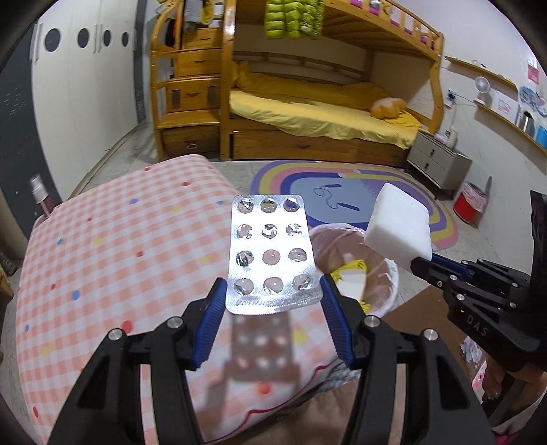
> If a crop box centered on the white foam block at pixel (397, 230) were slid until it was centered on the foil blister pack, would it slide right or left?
left
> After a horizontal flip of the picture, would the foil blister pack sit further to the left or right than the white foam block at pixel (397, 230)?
right
